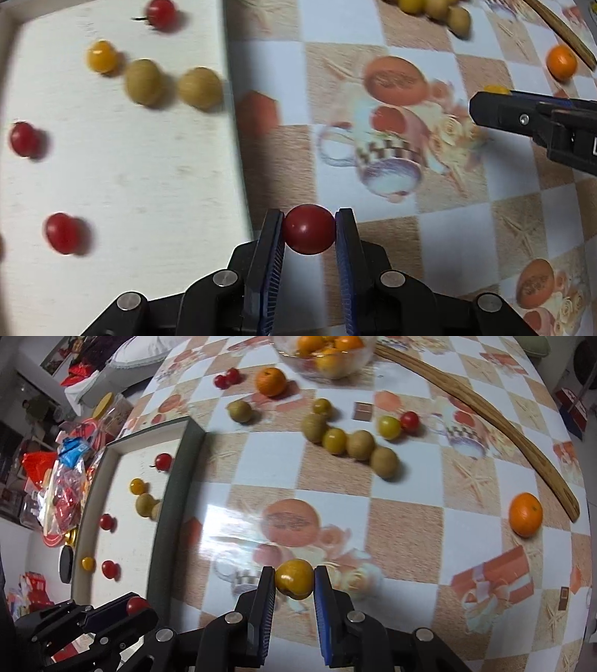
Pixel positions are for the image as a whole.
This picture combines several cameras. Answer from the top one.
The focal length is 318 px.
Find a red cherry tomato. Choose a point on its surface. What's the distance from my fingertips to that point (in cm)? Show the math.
Where the fingertips would meet: at (309, 218), depth ≈ 13.1 cm
Red cherry tomato: at (309, 228), depth ≈ 11.0 cm
Ahead = object depth - fingertip depth = 11.0 - 13.1 = -2.1 cm
Right of the fingertips ≈ 0.0 cm
Down from the fingertips ≈ -0.2 cm
Straight-line distance = √(ahead² + right² + down²) = √((-2.1)² + 0.0² + (-0.2)²) = 2.1 cm
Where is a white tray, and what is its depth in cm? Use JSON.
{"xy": [112, 176], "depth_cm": 16.2}
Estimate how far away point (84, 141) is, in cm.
16.4
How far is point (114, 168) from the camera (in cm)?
16.4
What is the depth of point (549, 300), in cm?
18.6
